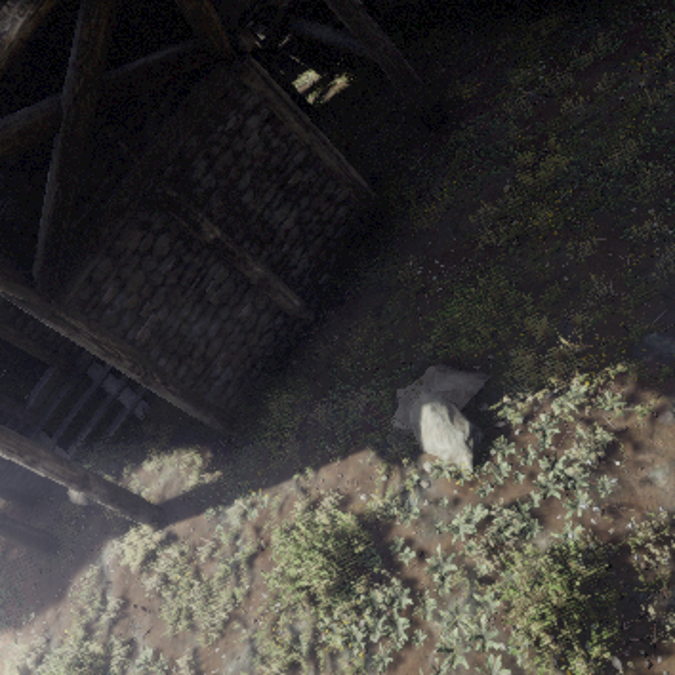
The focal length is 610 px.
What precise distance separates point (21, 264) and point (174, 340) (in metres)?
2.81

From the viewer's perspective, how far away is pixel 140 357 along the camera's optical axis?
10.1 metres

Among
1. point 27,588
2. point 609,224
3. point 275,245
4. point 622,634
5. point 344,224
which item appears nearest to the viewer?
point 622,634

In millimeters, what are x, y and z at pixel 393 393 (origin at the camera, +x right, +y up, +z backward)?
(800, -846, -9494)

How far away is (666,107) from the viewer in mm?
9608

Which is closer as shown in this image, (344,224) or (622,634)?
(622,634)

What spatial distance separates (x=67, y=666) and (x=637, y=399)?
34.2 feet

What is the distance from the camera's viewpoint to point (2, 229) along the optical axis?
27.2 feet

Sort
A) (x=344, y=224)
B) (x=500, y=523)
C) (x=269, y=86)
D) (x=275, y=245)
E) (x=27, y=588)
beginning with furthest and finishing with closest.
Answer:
1. (x=27, y=588)
2. (x=344, y=224)
3. (x=275, y=245)
4. (x=269, y=86)
5. (x=500, y=523)

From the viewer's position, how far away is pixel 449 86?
1291 centimetres

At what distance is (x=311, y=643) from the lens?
323 inches

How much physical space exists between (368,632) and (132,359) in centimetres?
553

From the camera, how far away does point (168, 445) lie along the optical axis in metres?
12.8

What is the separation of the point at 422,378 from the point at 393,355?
2.58 feet

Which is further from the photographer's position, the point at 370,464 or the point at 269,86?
the point at 269,86

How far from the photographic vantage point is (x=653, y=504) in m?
6.66

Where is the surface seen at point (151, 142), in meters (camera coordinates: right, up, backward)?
(-2.90, 3.03, -9.09)

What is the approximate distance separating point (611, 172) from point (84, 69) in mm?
7428

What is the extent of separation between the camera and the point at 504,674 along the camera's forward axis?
6.52 m

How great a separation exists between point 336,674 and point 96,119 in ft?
26.9

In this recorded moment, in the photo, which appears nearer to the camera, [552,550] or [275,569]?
[552,550]

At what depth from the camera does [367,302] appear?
36.3ft

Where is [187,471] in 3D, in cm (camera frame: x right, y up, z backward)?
(-303, -266, -1193)
